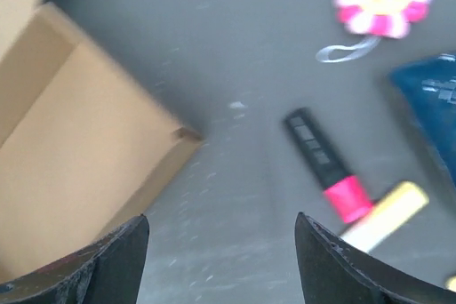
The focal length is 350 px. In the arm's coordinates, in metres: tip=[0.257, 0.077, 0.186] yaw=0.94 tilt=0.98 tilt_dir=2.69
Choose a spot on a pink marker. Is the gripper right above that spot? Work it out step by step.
Pink marker: at (343, 190)
Spot straight below the gripper: (272, 214)
Error right in the image: about 0.062 m
Error up in the image: about 0.020 m
Image right, in the arm's axes = (cos(yaw), sin(yaw)) = (cos(0.94), sin(0.94)) = (0.590, 0.808)
Image up, in the arm's axes = (-sin(yaw), cos(yaw)) = (-0.808, 0.590)
Move = error right * image right + error up * image up = 0.062 * (0.590, 0.808) + 0.020 * (-0.808, 0.590) = (0.020, 0.062) m
Target = tip + move = (0.257, 0.077) + (0.020, 0.062) = (0.277, 0.139) m
Distance to move = sqrt(0.020^2 + 0.062^2) = 0.065 m
Lined up (within 0.02 m)? 0.065 >= 0.02, so no
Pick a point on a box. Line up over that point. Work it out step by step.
Box: at (61, 149)
Spot straight below the gripper: (272, 214)
Error right in the image: about -0.225 m
Error up in the image: about 0.065 m
Image right, in the arm's axes = (cos(yaw), sin(yaw)) = (cos(0.94), sin(0.94)) = (0.590, 0.808)
Image up, in the arm's axes = (-sin(yaw), cos(yaw)) = (-0.808, 0.590)
Move = error right * image right + error up * image up = -0.225 * (0.590, 0.808) + 0.065 * (-0.808, 0.590) = (-0.185, -0.143) m
Target = tip + move = (0.257, 0.077) + (-0.185, -0.143) = (0.072, -0.066) m
Distance to move = sqrt((-0.185)^2 + (-0.143)^2) = 0.234 m
Lined up before moving (within 0.02 m)? 0.234 >= 0.02, so no
